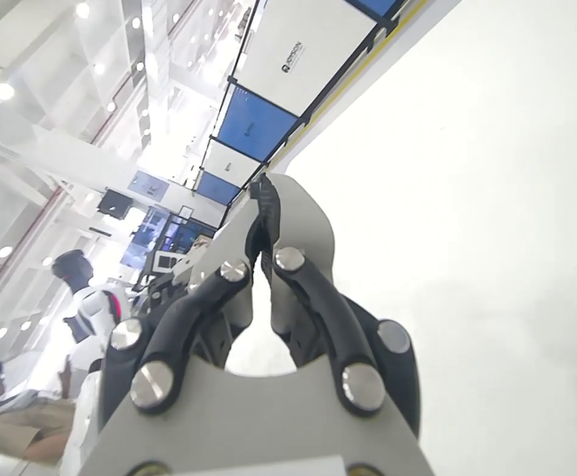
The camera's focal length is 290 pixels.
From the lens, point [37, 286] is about 6.798 meters away.
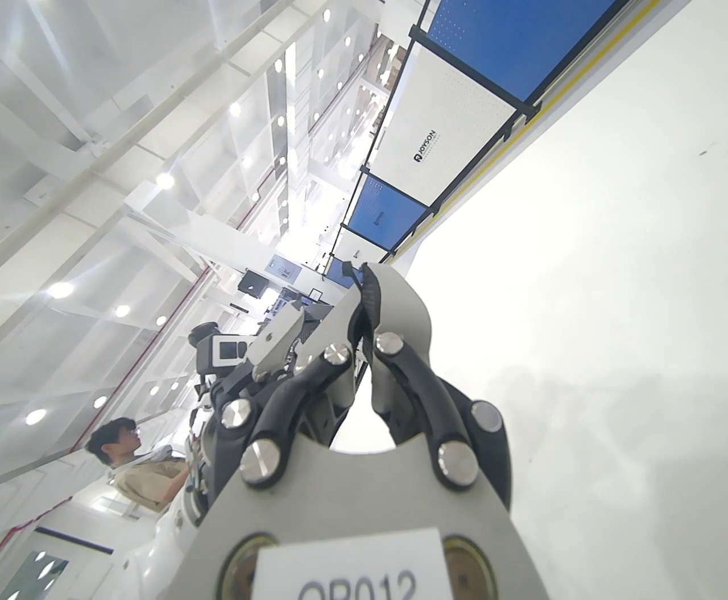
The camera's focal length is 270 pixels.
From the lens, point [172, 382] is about 7.564 meters away.
